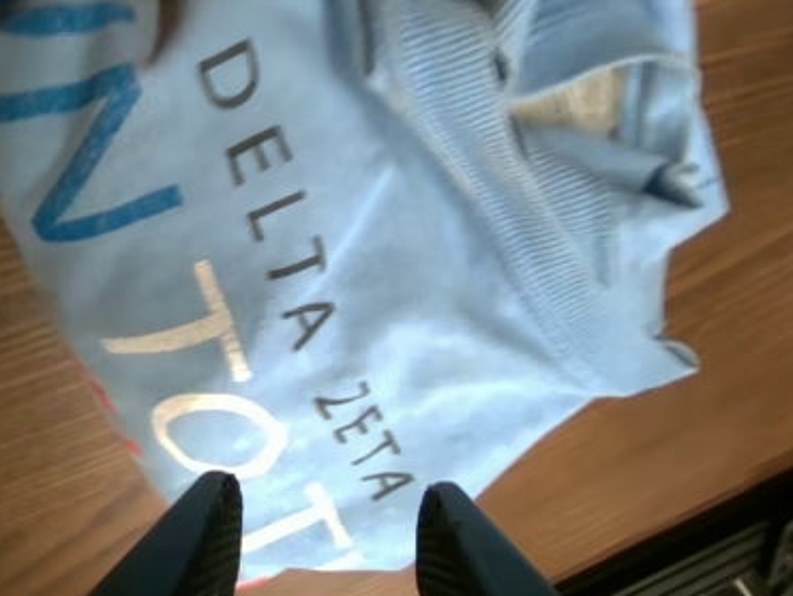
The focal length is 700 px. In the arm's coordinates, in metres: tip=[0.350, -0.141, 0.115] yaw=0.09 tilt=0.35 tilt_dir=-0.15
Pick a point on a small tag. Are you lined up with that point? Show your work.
Small tag: at (581, 106)
Where the gripper would land: (222, 256)
Error right in the image ~ 0.100 m
Error up in the image ~ 0.020 m
Image right, in the arm's axes = (cos(yaw), sin(yaw)) = (cos(0.09), sin(0.09)) = (0.996, 0.090)
Image up, in the arm's axes = (-sin(yaw), cos(yaw)) = (-0.090, 0.996)
Move = error right * image right + error up * image up = 0.100 * (0.996, 0.090) + 0.020 * (-0.090, 0.996) = (0.098, 0.029) m
Goal = tip + move = (0.350, -0.141) + (0.098, 0.029) = (0.448, -0.112) m
Length of the move = sqrt(0.098**2 + 0.029**2) = 0.102 m
Lined up (within 0.02 m)? 0.102 >= 0.02, so no
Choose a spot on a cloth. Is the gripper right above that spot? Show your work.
Cloth: at (343, 258)
Where the gripper would land: (222, 256)
Error right in the image ~ 0.029 m
Error up in the image ~ -0.006 m
Image right, in the arm's axes = (cos(yaw), sin(yaw)) = (cos(0.09), sin(0.09)) = (0.996, 0.090)
Image up, in the arm's axes = (-sin(yaw), cos(yaw)) = (-0.090, 0.996)
Move = error right * image right + error up * image up = 0.029 * (0.996, 0.090) + (-0.006) * (-0.090, 0.996) = (0.029, -0.003) m
Goal = tip + move = (0.350, -0.141) + (0.029, -0.003) = (0.379, -0.144) m
Length of the move = sqrt(0.029**2 + (-0.003)**2) = 0.029 m
Lined up (within 0.02 m)? 0.029 >= 0.02, so no
